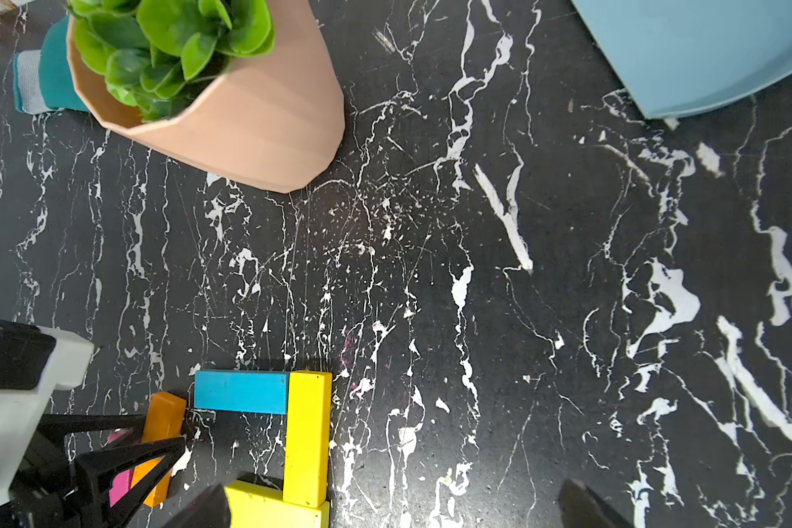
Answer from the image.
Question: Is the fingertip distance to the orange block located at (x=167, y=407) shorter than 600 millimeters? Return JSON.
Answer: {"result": true}

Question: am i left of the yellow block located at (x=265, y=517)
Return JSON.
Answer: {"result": false}

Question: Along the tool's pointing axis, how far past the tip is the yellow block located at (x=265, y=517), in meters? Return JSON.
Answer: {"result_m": 0.102}

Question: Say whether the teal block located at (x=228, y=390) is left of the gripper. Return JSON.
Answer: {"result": true}

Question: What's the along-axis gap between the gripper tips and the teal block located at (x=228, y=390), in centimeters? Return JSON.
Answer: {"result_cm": 15.7}

